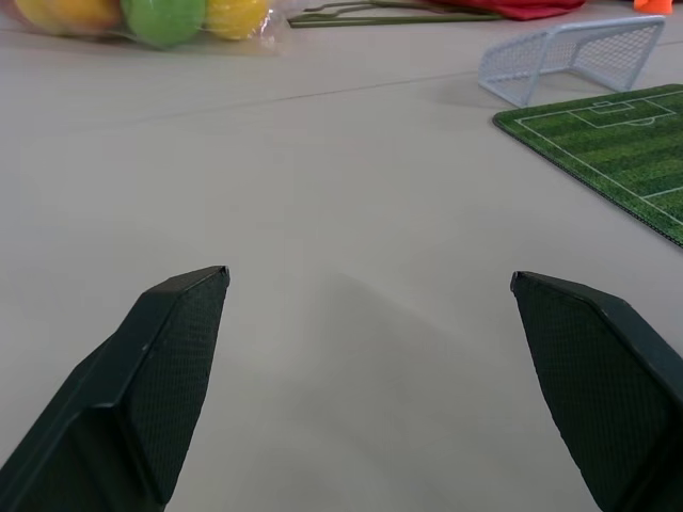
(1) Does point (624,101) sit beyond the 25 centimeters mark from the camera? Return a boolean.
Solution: true
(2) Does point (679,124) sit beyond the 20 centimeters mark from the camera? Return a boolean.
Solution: true
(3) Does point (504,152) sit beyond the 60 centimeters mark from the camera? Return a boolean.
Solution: false
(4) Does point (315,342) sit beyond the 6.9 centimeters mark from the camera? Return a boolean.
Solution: true
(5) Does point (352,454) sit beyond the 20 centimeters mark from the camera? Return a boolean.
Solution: false
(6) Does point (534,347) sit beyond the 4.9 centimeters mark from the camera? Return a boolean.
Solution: true
